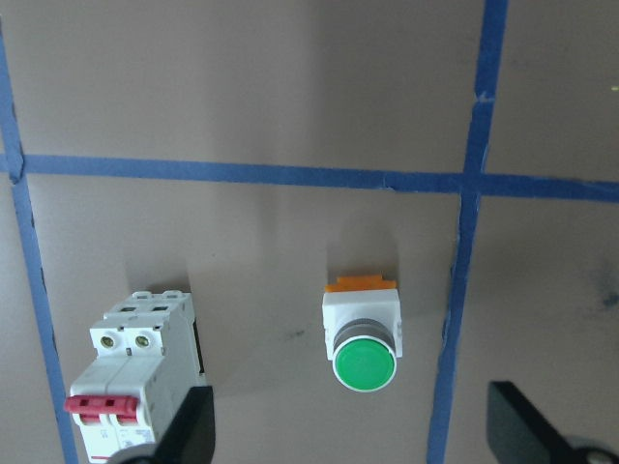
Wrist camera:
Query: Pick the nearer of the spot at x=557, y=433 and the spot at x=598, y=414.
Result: the spot at x=557, y=433
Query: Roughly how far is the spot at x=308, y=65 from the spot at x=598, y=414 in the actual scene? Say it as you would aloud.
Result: ten inches
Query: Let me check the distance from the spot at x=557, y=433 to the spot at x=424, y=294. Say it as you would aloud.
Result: five inches
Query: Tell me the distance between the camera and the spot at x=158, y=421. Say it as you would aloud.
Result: eight inches
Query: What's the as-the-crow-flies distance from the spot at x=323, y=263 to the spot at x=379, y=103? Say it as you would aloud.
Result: three inches
